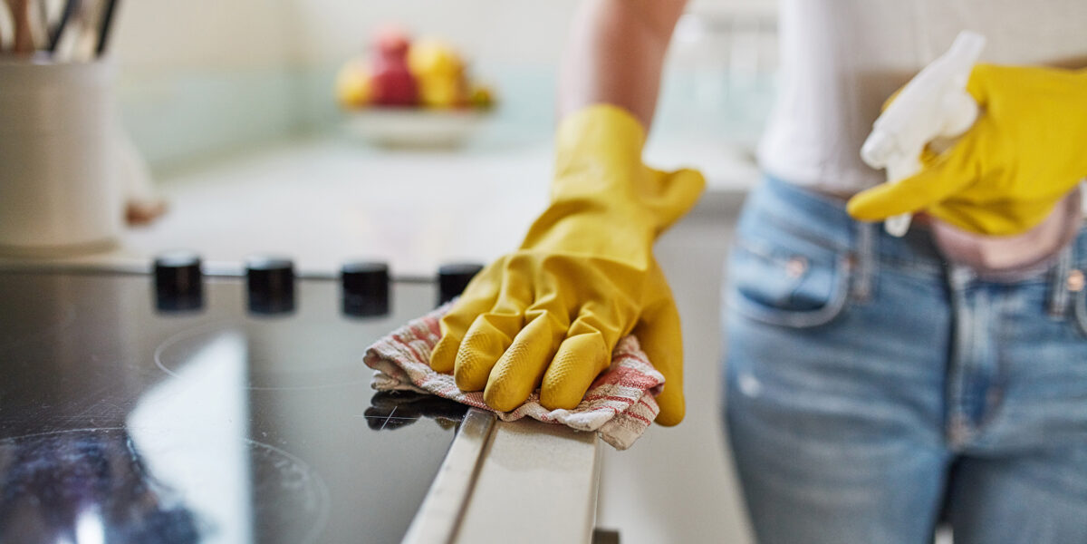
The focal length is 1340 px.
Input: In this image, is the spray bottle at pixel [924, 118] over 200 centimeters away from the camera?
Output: no
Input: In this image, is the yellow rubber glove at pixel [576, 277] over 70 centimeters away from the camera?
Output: yes
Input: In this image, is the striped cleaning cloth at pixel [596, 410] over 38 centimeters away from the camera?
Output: yes
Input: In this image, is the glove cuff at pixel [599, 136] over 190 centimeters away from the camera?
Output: no
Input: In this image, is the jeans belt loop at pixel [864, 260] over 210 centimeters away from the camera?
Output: no
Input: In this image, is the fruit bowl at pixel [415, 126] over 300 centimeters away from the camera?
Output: no
